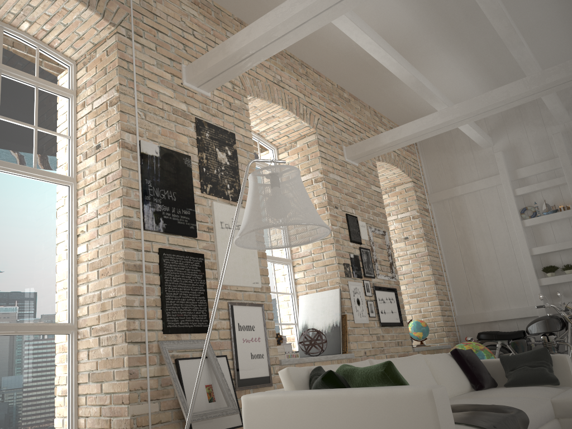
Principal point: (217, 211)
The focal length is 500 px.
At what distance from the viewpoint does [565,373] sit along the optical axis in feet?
14.1

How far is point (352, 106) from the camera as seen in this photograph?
7.79 metres

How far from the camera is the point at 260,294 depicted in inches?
190

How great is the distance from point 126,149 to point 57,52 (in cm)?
136

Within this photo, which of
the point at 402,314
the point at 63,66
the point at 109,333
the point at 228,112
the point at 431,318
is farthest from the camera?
the point at 431,318

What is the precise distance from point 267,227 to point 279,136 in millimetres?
4869

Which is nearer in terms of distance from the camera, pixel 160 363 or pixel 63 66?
pixel 160 363

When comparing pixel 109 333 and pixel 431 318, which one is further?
pixel 431 318

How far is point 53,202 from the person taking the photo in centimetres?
423

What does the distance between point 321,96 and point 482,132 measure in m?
3.31

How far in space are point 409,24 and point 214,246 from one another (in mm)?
4088

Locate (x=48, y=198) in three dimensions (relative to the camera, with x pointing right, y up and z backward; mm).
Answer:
(-1427, 118, -4204)

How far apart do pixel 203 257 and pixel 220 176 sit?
0.92 meters

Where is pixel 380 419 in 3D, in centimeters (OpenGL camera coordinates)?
(73, -92, -222)

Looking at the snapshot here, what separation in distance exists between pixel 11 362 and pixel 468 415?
9.86ft

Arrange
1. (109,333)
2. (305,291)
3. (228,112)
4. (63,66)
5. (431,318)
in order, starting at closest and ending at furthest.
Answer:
1. (109,333)
2. (63,66)
3. (228,112)
4. (305,291)
5. (431,318)

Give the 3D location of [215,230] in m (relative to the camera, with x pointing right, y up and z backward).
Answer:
(-0.01, -0.17, -4.56)

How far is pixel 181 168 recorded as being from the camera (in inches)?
175

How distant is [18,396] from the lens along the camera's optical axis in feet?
11.8

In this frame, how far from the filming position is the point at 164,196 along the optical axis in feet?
13.8

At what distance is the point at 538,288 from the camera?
7819 mm

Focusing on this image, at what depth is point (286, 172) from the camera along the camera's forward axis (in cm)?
228

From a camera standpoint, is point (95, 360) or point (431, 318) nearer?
point (95, 360)
